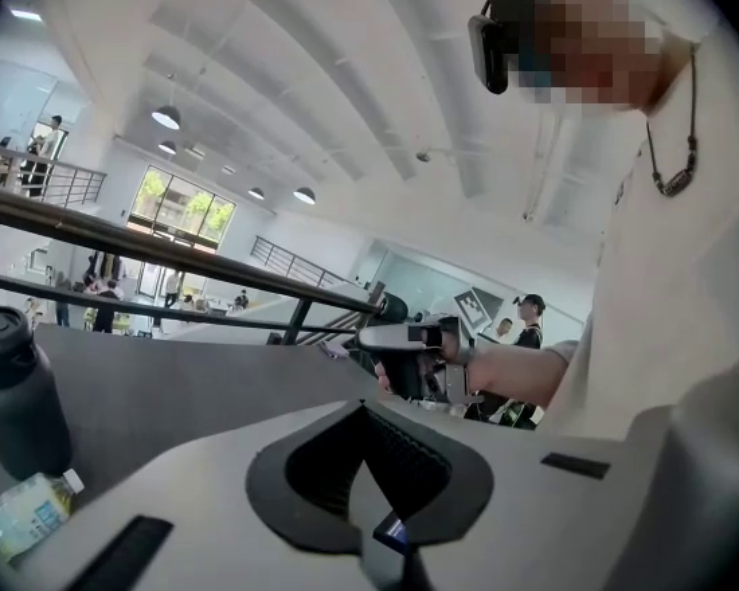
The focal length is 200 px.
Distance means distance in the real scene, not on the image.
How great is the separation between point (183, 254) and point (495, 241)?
3883 mm

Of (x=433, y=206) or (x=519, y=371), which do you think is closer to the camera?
(x=519, y=371)

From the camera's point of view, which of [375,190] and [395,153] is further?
[375,190]

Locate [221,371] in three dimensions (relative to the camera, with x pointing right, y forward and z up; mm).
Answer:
(-404, 458, -206)

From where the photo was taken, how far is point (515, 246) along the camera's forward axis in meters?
3.017

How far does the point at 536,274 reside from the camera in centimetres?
290.8

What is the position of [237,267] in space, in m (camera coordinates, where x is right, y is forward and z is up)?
(-0.444, 0.607, 0.095)

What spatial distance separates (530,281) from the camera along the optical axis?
2.948 meters

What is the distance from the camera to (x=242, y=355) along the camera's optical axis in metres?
0.582

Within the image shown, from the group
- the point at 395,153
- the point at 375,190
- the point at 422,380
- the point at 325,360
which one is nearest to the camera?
the point at 422,380

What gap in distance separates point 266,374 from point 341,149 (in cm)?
345.8

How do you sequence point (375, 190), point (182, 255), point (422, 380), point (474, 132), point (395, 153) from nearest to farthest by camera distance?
point (422, 380), point (182, 255), point (474, 132), point (395, 153), point (375, 190)

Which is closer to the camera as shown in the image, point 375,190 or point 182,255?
point 182,255

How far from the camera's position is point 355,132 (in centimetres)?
245.9

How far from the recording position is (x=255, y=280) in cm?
67.4

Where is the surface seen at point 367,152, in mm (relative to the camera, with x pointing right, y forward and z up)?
(-24, 2820, 2254)

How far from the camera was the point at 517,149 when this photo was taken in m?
1.797

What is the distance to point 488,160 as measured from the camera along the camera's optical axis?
7.118 feet

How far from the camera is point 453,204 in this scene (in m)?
3.325

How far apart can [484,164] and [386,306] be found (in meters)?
2.568

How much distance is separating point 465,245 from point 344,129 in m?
2.654

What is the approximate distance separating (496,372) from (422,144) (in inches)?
120.67

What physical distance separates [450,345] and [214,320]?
2.490 feet
